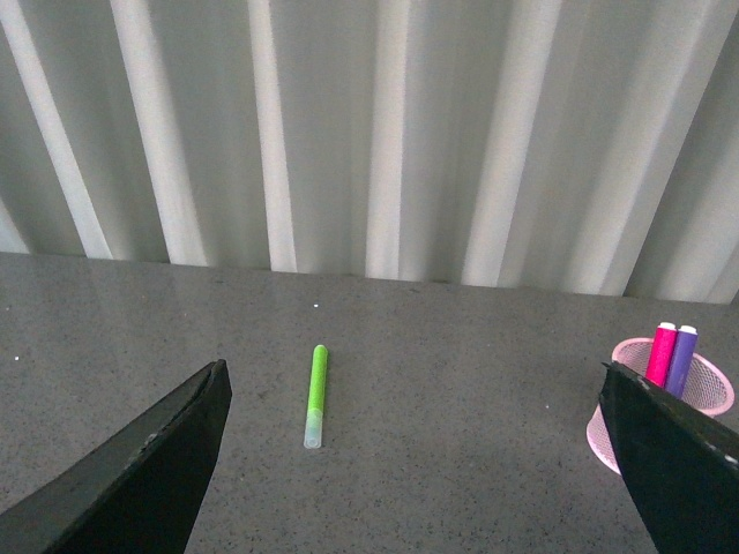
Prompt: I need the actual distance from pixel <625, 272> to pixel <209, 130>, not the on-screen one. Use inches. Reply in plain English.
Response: The segment joining pixel <625, 272> and pixel <209, 130> has a length of 24.7 inches.

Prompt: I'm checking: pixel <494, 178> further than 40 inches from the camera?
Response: No

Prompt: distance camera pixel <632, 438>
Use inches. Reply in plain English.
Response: From the viewpoint of this photo, pixel <632, 438> is 3.5 inches away.

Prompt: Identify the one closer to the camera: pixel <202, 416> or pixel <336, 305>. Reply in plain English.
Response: Of the two, pixel <202, 416> and pixel <336, 305>, the one nearest the camera is pixel <202, 416>.

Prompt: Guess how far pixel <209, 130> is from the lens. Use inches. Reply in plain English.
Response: Along the camera's viewing axis, pixel <209, 130> is 24.9 inches out.

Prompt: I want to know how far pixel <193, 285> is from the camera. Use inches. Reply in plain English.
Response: Along the camera's viewing axis, pixel <193, 285> is 26.1 inches out.

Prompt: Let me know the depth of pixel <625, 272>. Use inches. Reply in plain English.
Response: In this image, the depth of pixel <625, 272> is roughly 26.4 inches.

